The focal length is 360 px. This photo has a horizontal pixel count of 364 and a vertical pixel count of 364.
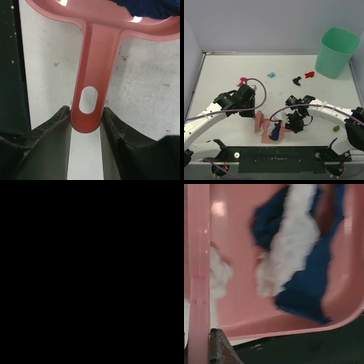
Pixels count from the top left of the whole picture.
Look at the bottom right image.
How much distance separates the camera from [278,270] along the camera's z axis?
291mm

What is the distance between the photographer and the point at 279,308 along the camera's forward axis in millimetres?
319

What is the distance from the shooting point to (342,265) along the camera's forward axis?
319 millimetres

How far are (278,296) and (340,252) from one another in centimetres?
6.2

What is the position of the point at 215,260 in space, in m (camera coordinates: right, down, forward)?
(-0.046, -0.011, 0.284)

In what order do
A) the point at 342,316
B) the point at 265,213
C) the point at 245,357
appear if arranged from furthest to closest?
the point at 245,357 → the point at 342,316 → the point at 265,213

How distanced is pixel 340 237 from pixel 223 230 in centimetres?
9.6

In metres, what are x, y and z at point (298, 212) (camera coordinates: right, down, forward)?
(0.017, -0.045, 0.274)

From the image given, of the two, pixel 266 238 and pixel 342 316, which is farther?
pixel 342 316

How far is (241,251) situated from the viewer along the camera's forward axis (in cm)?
29.2

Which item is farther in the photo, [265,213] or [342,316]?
[342,316]

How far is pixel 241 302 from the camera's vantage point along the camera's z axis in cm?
31.0

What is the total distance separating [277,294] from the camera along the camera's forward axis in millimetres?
309

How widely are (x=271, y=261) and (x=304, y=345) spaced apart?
11.1 cm

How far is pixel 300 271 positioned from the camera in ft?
0.988

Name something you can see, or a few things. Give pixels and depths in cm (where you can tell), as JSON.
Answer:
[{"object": "pink dustpan", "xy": [350, 232], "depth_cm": 30.6}, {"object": "small white wad", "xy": [219, 267], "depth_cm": 28.7}, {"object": "pink brush", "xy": [195, 255]}]

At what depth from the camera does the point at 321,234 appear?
11.90 inches

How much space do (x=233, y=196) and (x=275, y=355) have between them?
0.535 ft
